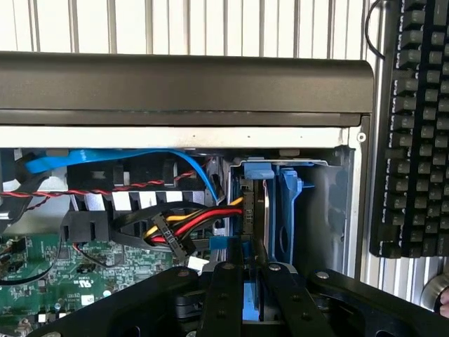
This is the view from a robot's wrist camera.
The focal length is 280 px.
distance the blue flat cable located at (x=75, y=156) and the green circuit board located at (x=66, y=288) I get 22.8 cm.
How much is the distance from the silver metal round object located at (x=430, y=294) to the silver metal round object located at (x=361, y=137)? Just about 32.9 cm.
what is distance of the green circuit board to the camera About 30.1 cm.
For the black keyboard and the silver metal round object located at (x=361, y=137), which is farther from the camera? The black keyboard sits farther back.
